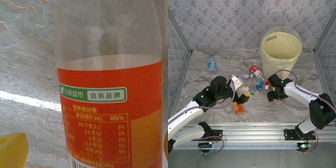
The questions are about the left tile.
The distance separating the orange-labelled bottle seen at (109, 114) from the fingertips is 1.0 in.
